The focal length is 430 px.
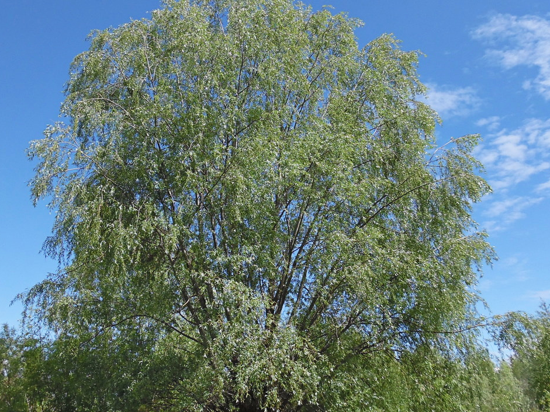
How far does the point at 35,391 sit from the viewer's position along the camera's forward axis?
1169 centimetres

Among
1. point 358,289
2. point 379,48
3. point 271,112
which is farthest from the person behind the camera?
point 379,48

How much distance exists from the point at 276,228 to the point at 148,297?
3.23 m

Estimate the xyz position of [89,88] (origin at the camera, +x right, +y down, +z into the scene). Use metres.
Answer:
(-4.86, -3.10, 11.86)

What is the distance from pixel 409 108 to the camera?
12.3 m

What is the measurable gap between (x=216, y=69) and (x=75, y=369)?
26.9ft

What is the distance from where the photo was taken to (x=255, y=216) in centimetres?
981

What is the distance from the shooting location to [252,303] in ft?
26.8

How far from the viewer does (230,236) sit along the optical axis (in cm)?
1035

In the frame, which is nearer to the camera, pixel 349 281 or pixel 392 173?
pixel 349 281

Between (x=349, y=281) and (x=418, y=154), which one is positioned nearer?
(x=349, y=281)

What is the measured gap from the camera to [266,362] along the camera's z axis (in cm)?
780

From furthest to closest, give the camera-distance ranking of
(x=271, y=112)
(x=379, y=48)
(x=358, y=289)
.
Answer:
1. (x=379, y=48)
2. (x=271, y=112)
3. (x=358, y=289)

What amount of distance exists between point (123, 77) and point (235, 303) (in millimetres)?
7038

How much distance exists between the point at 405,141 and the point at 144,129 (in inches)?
270

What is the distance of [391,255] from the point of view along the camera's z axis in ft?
31.0

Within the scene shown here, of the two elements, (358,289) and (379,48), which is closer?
(358,289)

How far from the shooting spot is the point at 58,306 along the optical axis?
32.9 feet

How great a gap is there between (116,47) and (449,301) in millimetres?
10513

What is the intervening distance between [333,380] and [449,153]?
265 inches

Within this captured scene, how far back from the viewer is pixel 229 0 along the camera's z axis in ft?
41.2

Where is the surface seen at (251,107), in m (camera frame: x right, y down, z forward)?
(-0.59, -2.52, 11.16)

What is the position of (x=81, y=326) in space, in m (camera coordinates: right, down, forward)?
(-4.54, 2.85, 10.42)
